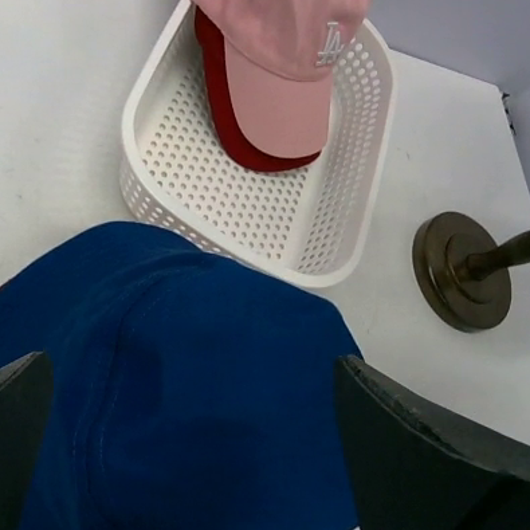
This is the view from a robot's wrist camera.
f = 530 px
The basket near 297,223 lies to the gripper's right.
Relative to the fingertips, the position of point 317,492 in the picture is lower.
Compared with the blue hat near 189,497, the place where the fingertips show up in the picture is higher.
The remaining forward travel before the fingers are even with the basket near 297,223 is 0.337 m.
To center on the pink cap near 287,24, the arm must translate right.
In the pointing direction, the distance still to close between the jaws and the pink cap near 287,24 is 0.390 m.
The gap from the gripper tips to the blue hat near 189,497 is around 0.065 m.
